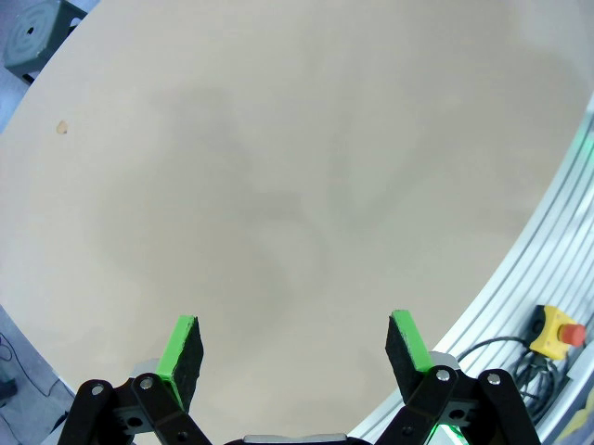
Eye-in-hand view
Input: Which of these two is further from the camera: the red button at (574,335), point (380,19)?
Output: The red button at (574,335)
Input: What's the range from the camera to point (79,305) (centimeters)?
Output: Around 33.0 cm
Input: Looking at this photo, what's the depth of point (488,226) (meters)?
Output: Around 0.334 m
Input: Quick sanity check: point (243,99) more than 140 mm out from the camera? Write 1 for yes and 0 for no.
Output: 1
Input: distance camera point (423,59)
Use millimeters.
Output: Around 326 mm
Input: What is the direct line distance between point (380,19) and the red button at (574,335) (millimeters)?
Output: Around 532 mm
